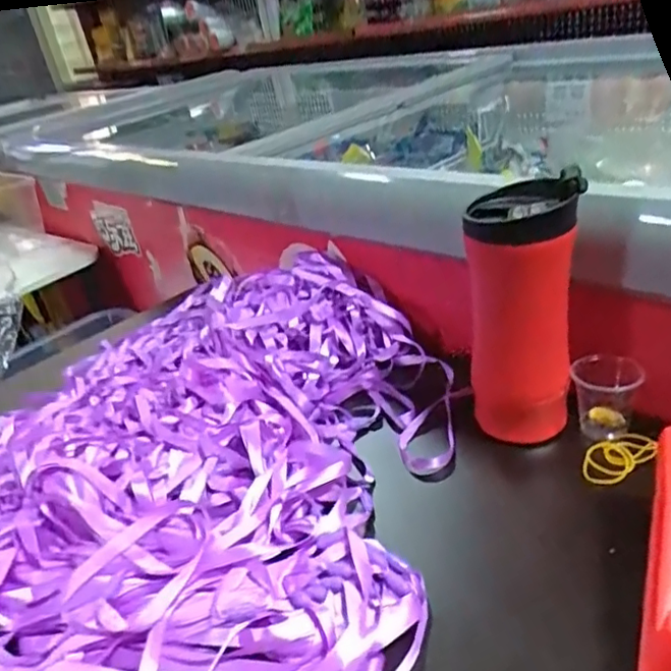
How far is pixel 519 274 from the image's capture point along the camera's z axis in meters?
0.410

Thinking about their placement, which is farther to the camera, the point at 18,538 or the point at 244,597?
the point at 18,538

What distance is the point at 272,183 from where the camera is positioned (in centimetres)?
105.8

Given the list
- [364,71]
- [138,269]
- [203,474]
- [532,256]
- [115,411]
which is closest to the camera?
[532,256]

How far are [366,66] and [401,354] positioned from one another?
1.849 meters

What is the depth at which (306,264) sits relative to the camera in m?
0.690

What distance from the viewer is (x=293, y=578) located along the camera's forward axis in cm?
38.1

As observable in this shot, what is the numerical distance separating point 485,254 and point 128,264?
1.009m

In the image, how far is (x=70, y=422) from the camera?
0.531 meters

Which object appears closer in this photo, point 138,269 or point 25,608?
point 25,608

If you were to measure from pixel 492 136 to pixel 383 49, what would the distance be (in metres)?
1.549

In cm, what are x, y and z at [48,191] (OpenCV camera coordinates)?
(-67.6, -33.8, 140.1)

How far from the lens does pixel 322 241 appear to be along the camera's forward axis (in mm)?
740

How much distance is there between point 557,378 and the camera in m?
0.458

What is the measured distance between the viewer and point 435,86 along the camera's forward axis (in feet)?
4.220

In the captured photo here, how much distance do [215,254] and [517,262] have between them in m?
0.648

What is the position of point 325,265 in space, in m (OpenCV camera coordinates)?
(-0.011, -0.078, 0.664)

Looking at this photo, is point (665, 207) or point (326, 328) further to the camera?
point (326, 328)

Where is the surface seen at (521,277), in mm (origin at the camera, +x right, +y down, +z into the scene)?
(128, -40, 411)

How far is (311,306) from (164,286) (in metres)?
0.693

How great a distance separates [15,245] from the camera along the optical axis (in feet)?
5.429

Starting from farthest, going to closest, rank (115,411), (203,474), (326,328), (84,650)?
(326,328) > (115,411) > (203,474) > (84,650)

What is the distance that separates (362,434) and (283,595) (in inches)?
7.17
